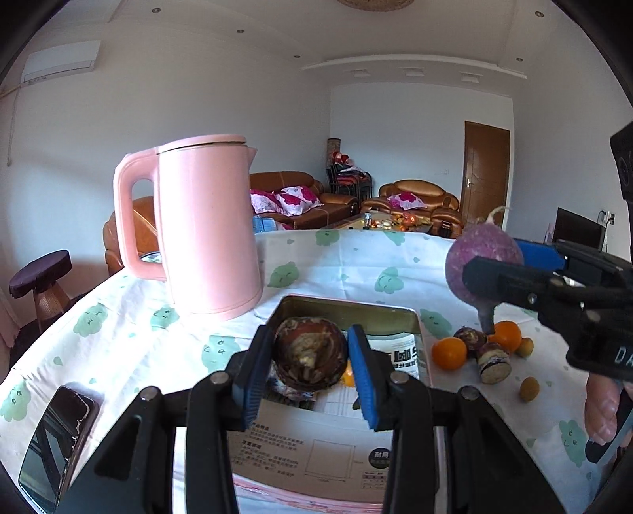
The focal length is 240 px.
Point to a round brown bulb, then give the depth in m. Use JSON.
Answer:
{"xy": [307, 362], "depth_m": 0.103}

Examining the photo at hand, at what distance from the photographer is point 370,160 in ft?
13.382

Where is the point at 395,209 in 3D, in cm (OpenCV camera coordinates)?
(121.4, -85.9, 319.6)

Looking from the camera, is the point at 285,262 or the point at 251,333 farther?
the point at 285,262

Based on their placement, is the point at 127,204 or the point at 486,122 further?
the point at 486,122

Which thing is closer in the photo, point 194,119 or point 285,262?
point 285,262

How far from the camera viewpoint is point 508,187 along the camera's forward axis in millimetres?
2929

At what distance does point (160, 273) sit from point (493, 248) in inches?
13.35

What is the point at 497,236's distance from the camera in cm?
9.8

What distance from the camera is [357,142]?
4081mm

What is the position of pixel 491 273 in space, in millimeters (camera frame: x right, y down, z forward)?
(83, 1, 88)

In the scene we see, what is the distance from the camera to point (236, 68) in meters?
2.163

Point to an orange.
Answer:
[348,380]

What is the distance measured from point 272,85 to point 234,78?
0.735m

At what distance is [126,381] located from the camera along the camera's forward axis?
7.01 inches

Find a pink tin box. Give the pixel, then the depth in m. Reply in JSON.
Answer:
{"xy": [348, 307], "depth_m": 0.258}

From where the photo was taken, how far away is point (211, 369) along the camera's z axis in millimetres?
217

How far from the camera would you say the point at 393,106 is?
137.13 inches

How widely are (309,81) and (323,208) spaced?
259.7cm

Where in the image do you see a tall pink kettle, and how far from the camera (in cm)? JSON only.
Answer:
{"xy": [210, 229], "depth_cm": 25.8}

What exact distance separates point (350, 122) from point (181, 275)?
15.757ft

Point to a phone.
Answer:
[55, 439]
